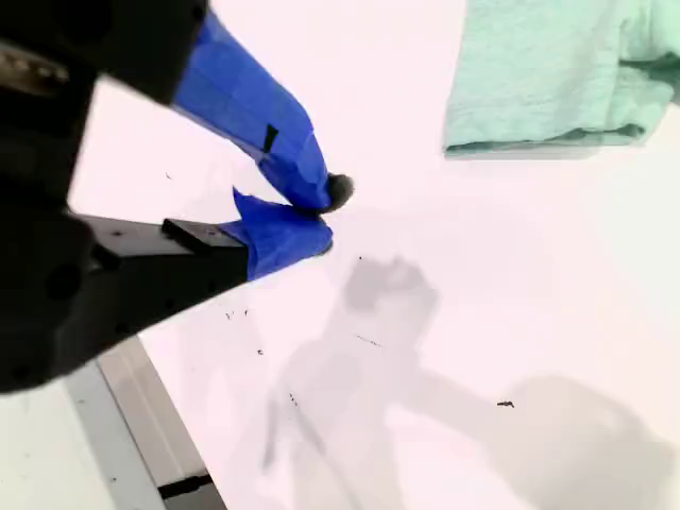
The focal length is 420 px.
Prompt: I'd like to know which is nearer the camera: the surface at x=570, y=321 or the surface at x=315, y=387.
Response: surface at x=570, y=321

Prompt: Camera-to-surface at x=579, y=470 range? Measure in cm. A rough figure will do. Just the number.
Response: 11

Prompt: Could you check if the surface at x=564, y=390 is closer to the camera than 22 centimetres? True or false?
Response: True.

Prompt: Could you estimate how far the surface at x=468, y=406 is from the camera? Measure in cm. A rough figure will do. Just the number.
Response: 13

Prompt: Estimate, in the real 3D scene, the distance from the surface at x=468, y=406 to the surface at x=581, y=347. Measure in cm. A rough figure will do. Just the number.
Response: 4

